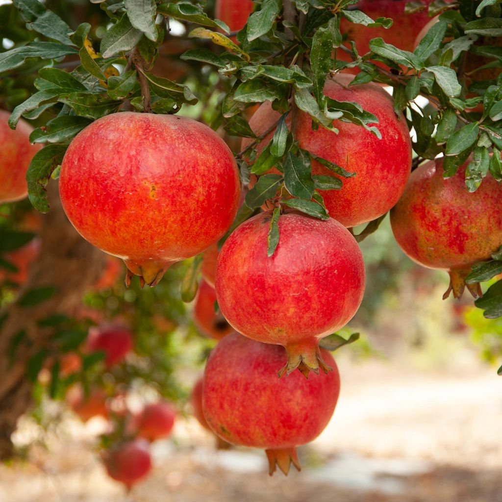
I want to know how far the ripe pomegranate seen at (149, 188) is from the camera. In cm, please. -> Maybe 55.6 centimetres.
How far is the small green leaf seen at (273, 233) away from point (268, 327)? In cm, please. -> It's about 5.4 centimetres.
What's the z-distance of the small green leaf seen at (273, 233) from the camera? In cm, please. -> That's 56.1 centimetres.
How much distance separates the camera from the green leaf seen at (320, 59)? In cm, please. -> Its depth is about 56.5 centimetres.
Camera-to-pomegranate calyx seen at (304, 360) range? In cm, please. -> Close to 59.6 centimetres.
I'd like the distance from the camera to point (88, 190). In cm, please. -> It's 56.3 centimetres away.
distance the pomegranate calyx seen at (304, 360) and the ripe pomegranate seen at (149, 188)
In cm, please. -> It comes to 13.9 centimetres.
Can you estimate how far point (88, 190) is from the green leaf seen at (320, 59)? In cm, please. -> Straight line: 15.1 centimetres.
